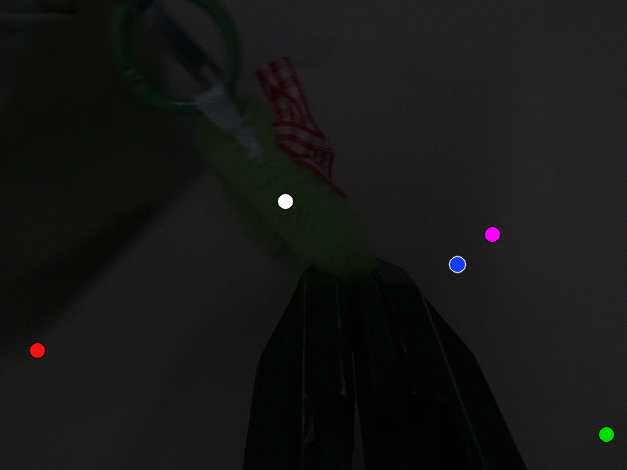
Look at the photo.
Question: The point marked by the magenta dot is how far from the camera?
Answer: 12.6 cm

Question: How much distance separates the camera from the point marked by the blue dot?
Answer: 11.9 cm

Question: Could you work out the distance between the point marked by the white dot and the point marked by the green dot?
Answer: 9.2 cm

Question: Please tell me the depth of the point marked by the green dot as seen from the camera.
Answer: 8.8 cm

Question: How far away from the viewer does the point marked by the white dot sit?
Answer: 8.7 cm

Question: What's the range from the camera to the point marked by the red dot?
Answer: 11.2 cm

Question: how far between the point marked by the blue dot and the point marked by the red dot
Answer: 12.8 cm

